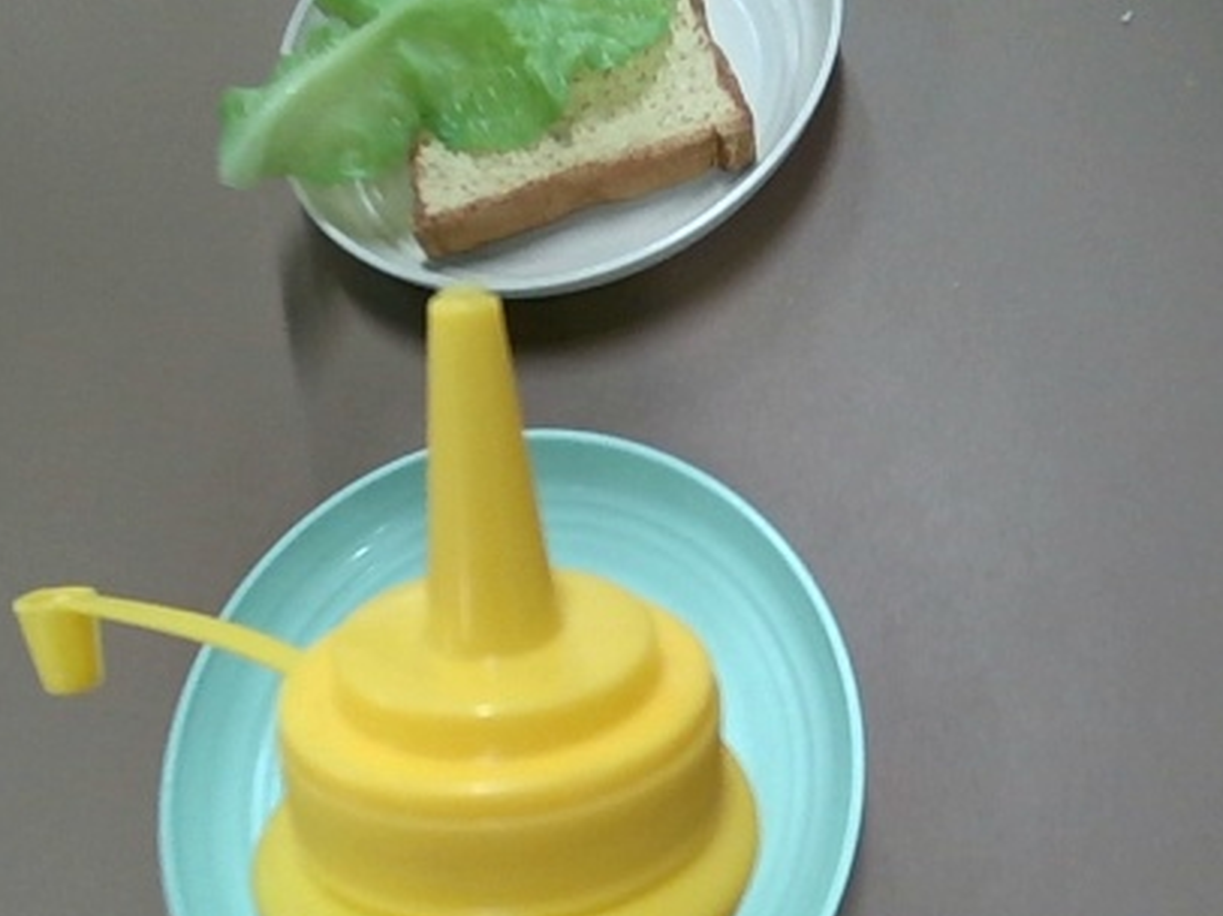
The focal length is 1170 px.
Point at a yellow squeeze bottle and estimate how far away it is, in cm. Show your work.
Position in the image: (507, 851)
Edges: (257, 894), (721, 744)
Span in the image = √((721 - 257)² + (894 - 744)²) = 488 px
Real span ≈ 4.0 cm
Distance = focal length × real span / span in the image = 1170 × 4.0 / 488 = 9.6 cm
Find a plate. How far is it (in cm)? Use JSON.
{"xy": [634, 516], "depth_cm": 34.5}
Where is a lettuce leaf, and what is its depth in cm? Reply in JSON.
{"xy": [459, 43], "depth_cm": 38.1}
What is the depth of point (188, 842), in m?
0.331
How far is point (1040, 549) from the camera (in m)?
0.333
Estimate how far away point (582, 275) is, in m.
0.360
